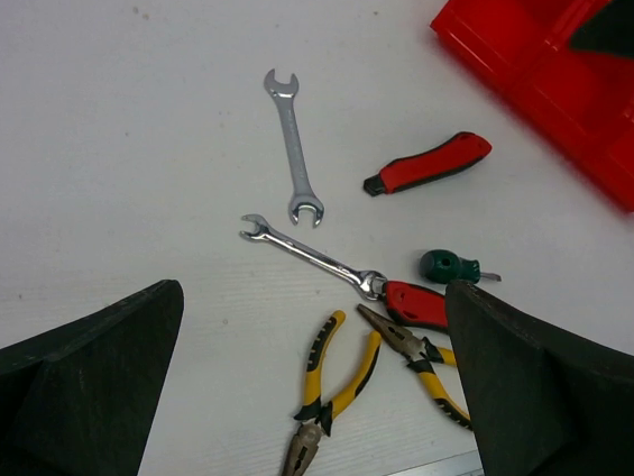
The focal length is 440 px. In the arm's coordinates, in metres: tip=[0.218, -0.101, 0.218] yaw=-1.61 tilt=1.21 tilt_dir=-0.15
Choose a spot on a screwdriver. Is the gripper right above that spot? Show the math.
Screwdriver: pixel (440, 265)
Spot straight below the gripper: (244, 342)
Offset right in the image ≈ 0.171 m
Offset up in the image ≈ 0.072 m
Image right, in the arm's axes = (cos(yaw), sin(yaw)) = (cos(-1.61), sin(-1.61)) = (-0.039, -0.999)
Image up, in the arm's axes = (-sin(yaw), cos(yaw)) = (0.999, -0.039)
Move = offset right * image right + offset up * image up = 0.171 * (-0.039, -0.999) + 0.072 * (0.999, -0.039) = (0.065, -0.174) m
Target = tip + move = (0.218, -0.101) + (0.065, -0.174) = (0.283, -0.275) m
Length of the move = sqrt(0.065^2 + (-0.174)^2) = 0.186 m
Lined up (within 0.02 m)? 0.186 >= 0.02, so no
